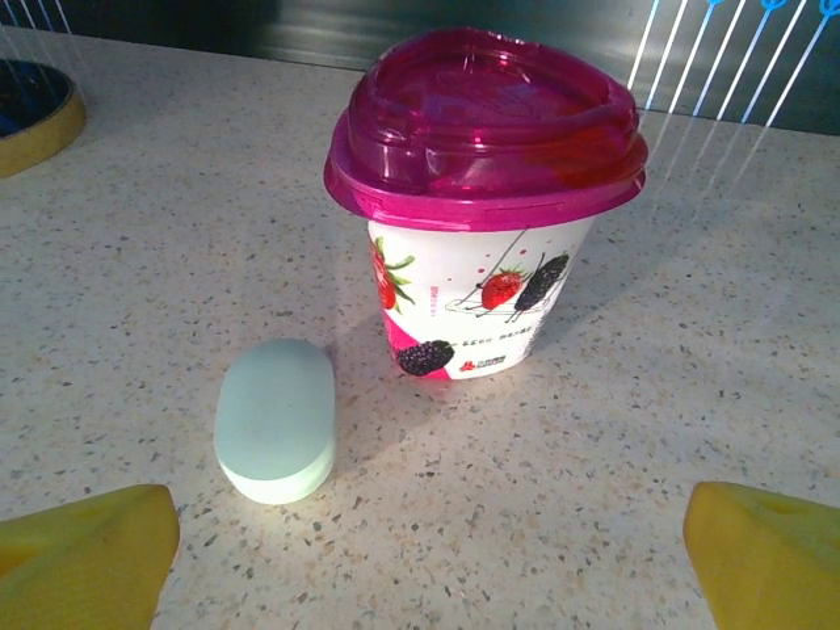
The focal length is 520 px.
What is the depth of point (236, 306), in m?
0.243
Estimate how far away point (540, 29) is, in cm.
39.1
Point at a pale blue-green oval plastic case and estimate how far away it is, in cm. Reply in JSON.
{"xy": [276, 412], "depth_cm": 17.5}
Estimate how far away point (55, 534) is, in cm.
7.2
